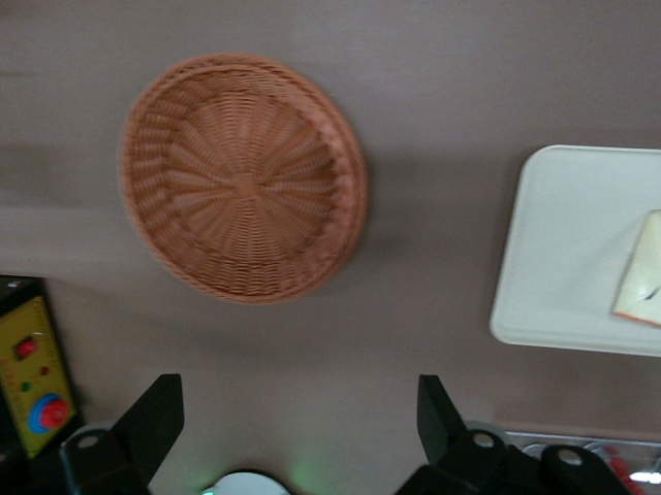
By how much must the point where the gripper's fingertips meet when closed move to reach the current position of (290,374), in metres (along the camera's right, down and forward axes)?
(-0.054, 0.137, 0.457)

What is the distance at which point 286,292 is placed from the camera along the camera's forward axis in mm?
507

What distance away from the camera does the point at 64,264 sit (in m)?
0.594

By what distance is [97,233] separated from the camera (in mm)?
568

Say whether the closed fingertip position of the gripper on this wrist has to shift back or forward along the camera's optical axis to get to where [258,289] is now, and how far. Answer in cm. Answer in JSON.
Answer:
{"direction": "forward", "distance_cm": 35.7}

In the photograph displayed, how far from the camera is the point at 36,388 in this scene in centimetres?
59.9

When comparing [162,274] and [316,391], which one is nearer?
[162,274]

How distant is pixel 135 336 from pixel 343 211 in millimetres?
400

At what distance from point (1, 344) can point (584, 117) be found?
783 millimetres

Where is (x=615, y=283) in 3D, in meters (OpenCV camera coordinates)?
(0.355, 0.038, 0.502)

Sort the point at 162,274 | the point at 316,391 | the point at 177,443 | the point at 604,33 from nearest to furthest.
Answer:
1. the point at 604,33
2. the point at 162,274
3. the point at 316,391
4. the point at 177,443

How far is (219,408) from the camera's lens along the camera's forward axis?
2.181 ft

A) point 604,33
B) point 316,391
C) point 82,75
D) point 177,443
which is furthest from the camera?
point 177,443

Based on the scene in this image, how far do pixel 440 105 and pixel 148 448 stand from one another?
44.0 centimetres

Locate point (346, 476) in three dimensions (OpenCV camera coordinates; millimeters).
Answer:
(23, 387, 688)

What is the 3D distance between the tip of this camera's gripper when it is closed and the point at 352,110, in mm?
374

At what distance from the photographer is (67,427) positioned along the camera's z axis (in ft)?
2.194

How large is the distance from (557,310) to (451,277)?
0.146 m

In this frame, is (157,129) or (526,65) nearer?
(526,65)

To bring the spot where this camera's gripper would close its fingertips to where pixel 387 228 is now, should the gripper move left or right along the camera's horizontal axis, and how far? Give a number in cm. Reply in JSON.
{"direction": "right", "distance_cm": 8.2}

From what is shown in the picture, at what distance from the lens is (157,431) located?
127 millimetres

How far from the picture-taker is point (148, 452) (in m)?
0.121

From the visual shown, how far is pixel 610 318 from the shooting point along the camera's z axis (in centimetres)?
52.0

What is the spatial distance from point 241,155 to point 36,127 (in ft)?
0.927

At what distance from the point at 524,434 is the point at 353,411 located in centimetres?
26.2

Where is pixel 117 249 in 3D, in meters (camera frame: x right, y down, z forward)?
(-0.311, -0.006, 0.573)

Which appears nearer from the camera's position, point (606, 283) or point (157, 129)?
point (157, 129)
